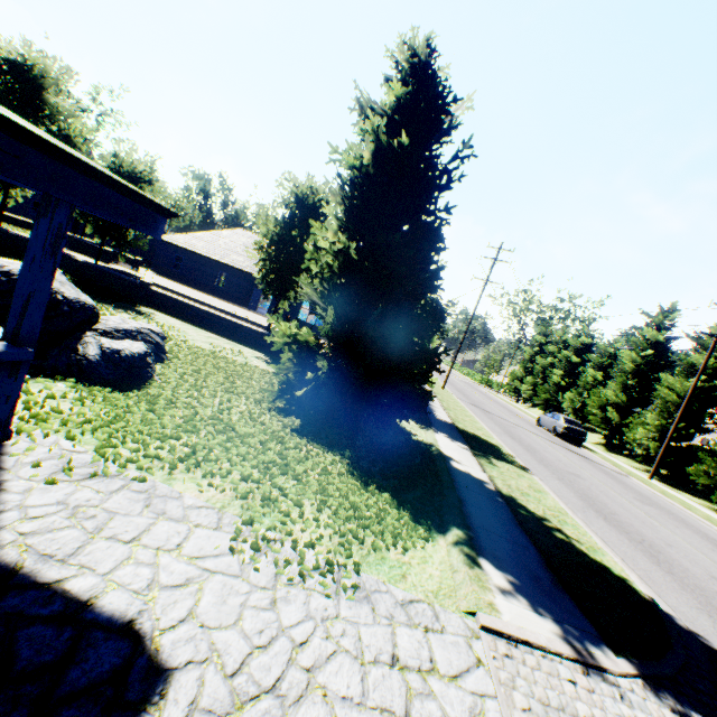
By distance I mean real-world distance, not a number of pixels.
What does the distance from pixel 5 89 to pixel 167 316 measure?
13153 millimetres

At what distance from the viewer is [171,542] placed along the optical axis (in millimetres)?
3357

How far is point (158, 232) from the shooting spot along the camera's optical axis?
4074 mm

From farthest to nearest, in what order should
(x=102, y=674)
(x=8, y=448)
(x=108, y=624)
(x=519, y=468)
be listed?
(x=519, y=468) → (x=8, y=448) → (x=108, y=624) → (x=102, y=674)

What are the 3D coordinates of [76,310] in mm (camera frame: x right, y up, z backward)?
(-5032, 850, -6402)

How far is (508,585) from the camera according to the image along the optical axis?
4598 millimetres

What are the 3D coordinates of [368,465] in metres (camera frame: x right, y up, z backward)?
(0.19, -2.11, -7.07)

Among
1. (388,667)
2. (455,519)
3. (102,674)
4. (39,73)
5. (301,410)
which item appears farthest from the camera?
(39,73)

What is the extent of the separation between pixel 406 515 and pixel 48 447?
4.67 metres

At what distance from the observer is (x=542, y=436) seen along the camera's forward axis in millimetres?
23312

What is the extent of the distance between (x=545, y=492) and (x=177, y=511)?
928cm

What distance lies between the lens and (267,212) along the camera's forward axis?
15836 mm

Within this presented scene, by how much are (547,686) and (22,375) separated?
6035 mm

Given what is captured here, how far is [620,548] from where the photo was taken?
311 inches

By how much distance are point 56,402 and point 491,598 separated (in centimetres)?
624

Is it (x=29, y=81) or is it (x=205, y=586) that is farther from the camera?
(x=29, y=81)

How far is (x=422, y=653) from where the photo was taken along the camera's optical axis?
10.5 ft

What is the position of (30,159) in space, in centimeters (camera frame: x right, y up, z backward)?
(-240, 145, -262)

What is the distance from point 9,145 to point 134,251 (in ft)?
159

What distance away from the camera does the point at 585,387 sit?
114 ft

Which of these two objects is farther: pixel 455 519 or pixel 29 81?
pixel 29 81

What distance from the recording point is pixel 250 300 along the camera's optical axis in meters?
34.8
